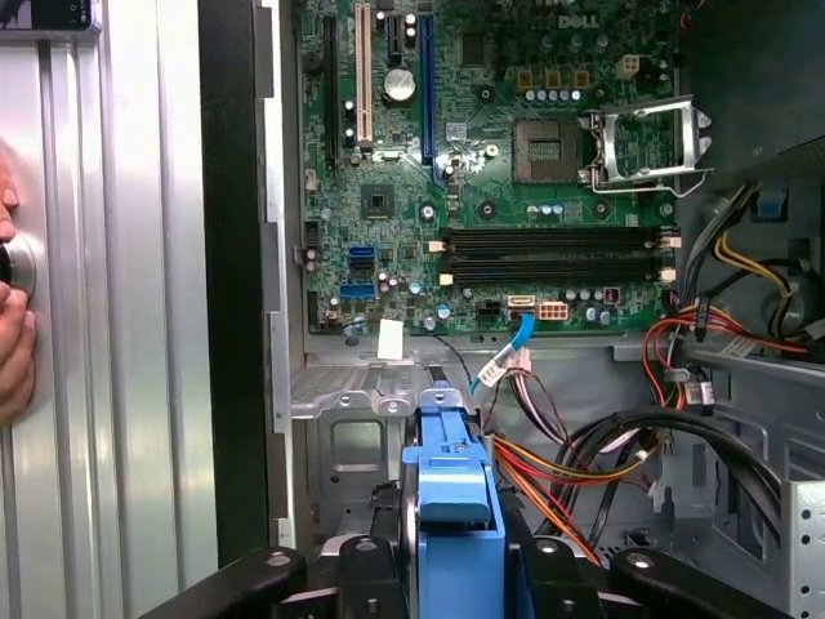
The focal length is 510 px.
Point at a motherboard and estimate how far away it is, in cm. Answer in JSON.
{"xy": [480, 190], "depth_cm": 33.2}
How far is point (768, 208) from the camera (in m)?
0.344
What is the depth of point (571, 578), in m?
0.098
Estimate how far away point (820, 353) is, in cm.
33.0
